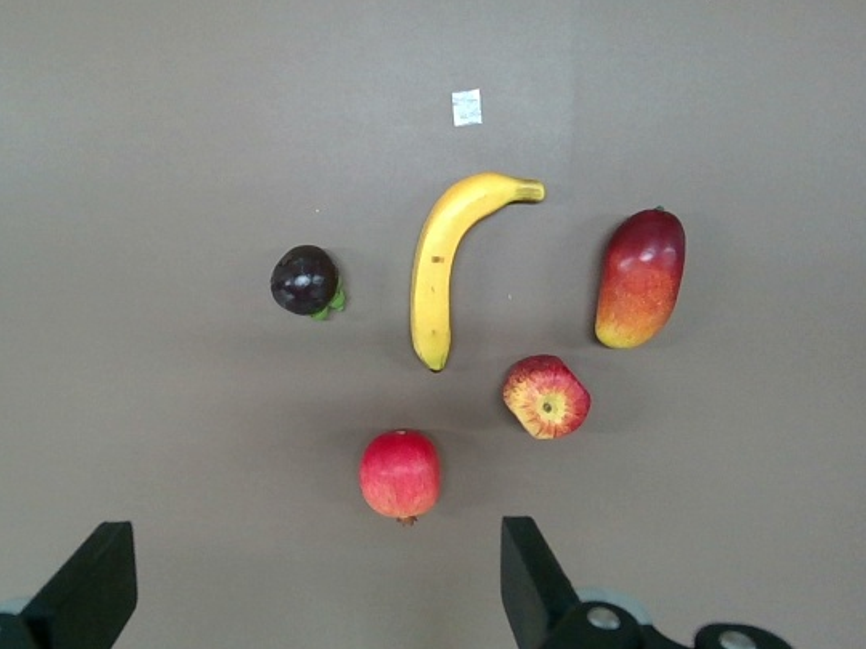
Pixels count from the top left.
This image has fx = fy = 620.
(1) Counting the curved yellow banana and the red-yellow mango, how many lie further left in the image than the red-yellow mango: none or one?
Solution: One
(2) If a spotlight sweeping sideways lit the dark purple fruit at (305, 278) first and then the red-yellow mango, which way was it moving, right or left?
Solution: Right
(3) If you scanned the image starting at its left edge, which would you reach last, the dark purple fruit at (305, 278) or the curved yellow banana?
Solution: The curved yellow banana
